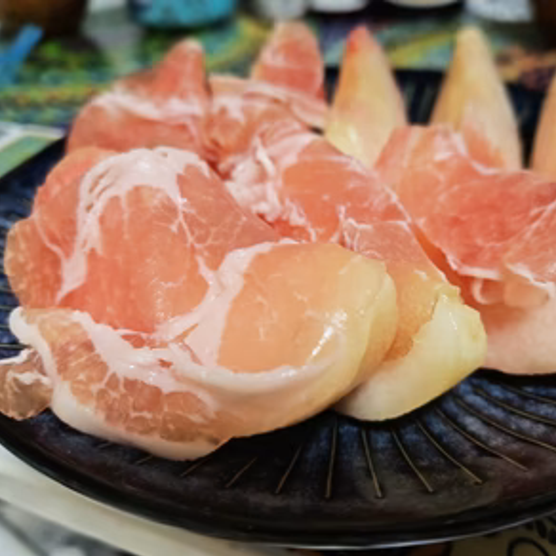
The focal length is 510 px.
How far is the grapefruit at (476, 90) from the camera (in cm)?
21.4
